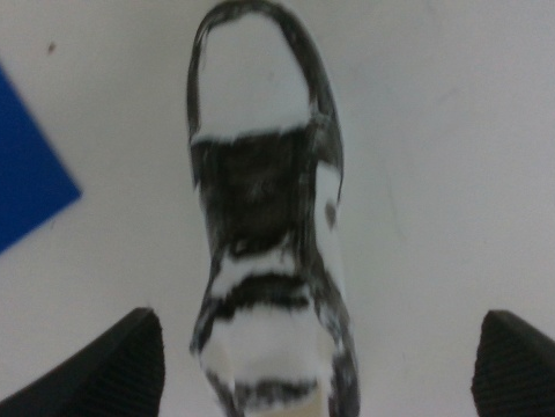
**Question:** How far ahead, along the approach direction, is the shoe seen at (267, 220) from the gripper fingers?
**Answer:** Around 40 mm forward.

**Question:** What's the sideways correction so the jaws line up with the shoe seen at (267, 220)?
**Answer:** 12 mm left, roughly.

